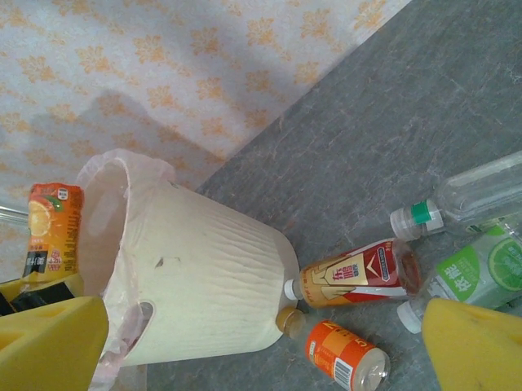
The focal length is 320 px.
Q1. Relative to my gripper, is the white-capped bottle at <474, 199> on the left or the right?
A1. right

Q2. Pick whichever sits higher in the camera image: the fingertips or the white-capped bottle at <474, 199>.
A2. the white-capped bottle at <474, 199>

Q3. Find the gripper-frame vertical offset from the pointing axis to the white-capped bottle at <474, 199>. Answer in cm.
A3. down: 7.5 centimetres

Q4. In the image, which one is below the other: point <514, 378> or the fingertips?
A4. point <514, 378>

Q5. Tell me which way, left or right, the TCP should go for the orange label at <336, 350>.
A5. right

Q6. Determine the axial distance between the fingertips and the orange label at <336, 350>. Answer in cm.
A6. about 18.3 centimetres

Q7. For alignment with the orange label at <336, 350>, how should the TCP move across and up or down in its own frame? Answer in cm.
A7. right: 8.4 centimetres and down: 25.5 centimetres

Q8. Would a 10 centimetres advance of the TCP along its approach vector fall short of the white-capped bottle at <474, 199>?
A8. yes

